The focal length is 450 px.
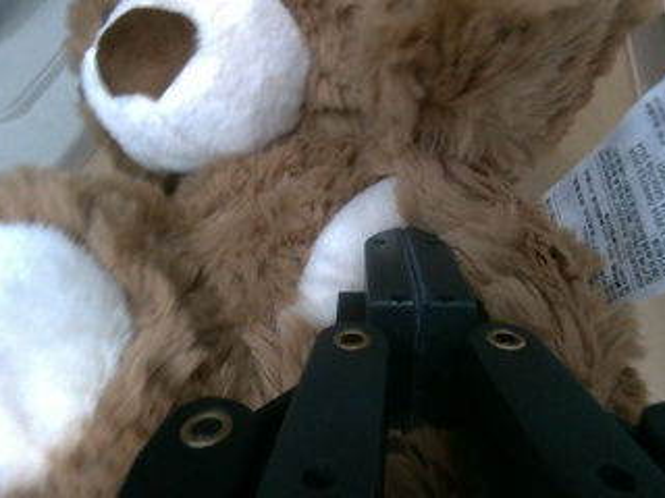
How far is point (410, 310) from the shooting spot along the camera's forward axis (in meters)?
0.074

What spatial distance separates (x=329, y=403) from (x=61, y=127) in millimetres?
230

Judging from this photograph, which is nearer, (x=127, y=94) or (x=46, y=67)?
(x=127, y=94)

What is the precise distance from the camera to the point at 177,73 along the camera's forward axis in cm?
12.3

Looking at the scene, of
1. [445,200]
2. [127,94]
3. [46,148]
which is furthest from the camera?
[46,148]

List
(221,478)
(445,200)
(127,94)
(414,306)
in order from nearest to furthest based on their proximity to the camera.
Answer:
(221,478)
(414,306)
(445,200)
(127,94)

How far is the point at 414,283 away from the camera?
3.14 inches

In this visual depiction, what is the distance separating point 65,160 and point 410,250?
20.0 centimetres

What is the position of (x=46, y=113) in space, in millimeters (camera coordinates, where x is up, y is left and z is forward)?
(67, 141, 230)

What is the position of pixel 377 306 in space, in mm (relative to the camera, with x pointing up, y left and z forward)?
(-9, -8, 74)

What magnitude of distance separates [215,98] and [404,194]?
6.1 centimetres

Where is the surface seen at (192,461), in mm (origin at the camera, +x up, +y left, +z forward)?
(-24, 16, 51)

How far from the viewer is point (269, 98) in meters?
0.121

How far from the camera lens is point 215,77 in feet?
0.403

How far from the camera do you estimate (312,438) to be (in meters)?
0.052

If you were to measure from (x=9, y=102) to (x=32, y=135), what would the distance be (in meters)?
0.023

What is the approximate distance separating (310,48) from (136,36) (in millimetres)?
47

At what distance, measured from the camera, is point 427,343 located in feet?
0.249

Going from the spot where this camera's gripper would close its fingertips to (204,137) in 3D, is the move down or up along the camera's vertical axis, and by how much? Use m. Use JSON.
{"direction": "up", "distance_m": 0.035}

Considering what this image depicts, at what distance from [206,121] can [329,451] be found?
102 millimetres

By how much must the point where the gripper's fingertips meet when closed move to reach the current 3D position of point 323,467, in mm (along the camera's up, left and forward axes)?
(-17, 16, -64)

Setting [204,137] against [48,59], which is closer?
[204,137]

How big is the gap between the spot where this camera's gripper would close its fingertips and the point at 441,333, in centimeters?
3.8

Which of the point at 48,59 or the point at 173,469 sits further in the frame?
the point at 48,59

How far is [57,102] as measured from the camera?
0.759 ft

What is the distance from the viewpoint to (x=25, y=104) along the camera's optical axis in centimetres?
23.1

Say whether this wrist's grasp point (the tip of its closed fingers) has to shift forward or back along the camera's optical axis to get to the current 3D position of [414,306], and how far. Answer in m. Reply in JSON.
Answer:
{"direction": "back", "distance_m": 0.038}
